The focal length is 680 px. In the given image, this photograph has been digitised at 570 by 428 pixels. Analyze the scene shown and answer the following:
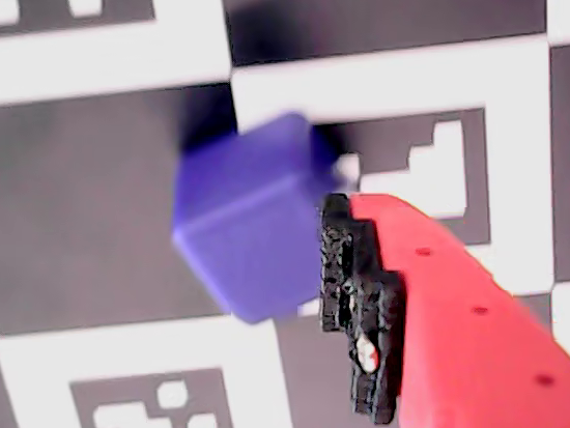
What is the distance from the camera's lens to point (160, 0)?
149mm

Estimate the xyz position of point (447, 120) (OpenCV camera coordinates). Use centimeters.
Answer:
(3.9, -2.2, 16.0)

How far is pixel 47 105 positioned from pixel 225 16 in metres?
0.048

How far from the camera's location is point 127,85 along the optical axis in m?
0.159

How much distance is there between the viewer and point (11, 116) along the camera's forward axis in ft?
0.536

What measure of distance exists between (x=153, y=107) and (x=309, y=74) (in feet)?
0.123

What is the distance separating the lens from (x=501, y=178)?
0.166 meters

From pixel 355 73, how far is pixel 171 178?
0.171ft

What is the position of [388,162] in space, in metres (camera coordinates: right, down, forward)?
(0.025, -0.013, 0.165)

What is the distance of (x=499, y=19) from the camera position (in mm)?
148

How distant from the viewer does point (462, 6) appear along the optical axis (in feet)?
0.485

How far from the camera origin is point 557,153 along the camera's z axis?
0.533 ft

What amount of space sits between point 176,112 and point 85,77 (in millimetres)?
23

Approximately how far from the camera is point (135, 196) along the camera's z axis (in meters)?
0.172
